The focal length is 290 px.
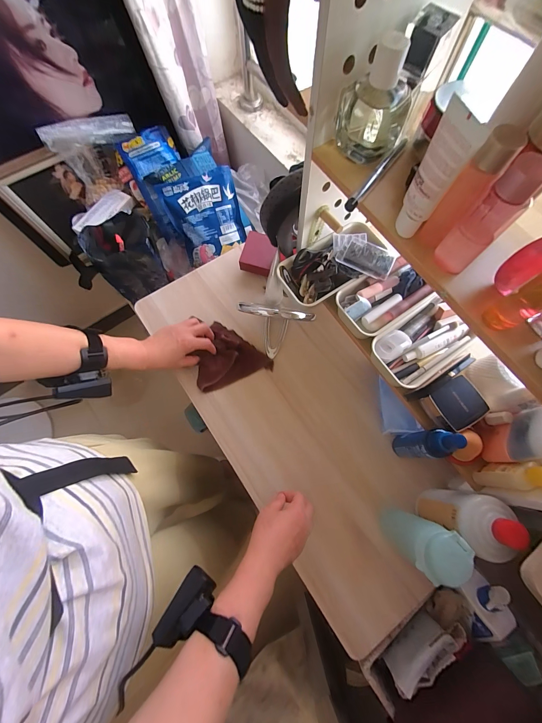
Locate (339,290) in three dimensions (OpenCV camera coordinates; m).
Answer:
(0.119, -0.123, 0.488)

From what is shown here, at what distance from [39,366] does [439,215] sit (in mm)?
493

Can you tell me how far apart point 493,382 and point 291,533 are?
393 mm

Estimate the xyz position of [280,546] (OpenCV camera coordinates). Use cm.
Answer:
(1.4, 23.8, 37.5)

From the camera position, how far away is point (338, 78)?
28.6 centimetres

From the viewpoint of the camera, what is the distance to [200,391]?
58.0 cm

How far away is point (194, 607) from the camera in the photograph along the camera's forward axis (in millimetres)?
315

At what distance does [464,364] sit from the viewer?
16.89 inches

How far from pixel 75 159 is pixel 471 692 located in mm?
1377

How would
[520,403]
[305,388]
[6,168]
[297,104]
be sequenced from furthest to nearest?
[6,168], [305,388], [520,403], [297,104]

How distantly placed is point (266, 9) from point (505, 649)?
91.8cm

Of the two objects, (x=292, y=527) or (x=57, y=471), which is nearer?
(x=57, y=471)

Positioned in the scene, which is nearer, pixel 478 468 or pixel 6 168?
pixel 478 468

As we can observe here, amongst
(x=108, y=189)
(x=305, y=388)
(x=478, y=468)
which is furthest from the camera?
(x=108, y=189)

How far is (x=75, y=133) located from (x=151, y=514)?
33.34 inches

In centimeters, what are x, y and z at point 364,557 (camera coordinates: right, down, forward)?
(16.2, 33.5, 49.1)

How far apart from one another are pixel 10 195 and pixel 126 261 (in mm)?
368

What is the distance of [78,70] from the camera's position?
24.90 inches

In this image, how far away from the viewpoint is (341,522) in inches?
20.07

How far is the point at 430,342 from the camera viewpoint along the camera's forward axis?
0.472m

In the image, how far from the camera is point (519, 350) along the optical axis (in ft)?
0.874

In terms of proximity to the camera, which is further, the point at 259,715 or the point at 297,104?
the point at 259,715

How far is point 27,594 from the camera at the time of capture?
229 mm
